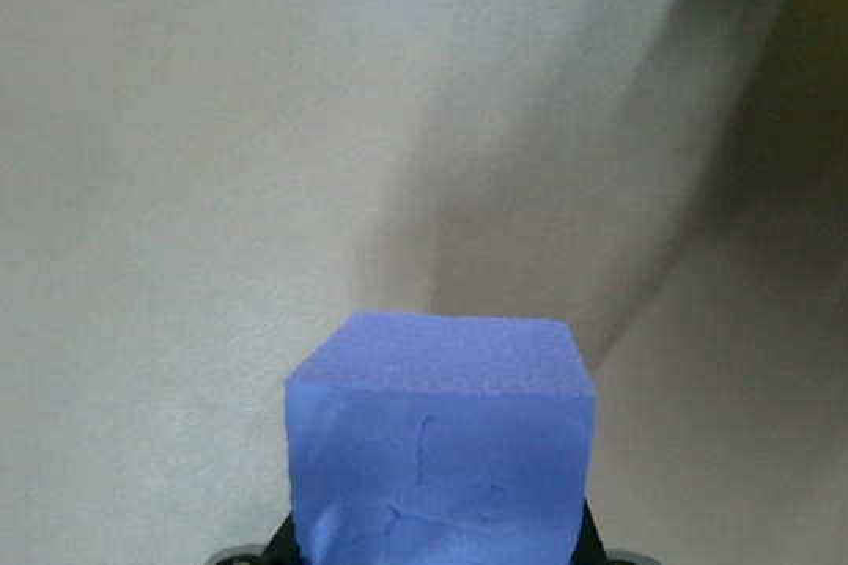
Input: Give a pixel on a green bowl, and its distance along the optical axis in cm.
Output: The camera can't see the green bowl from here.
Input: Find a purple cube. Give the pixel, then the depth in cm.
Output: [439, 490], 11.8 cm
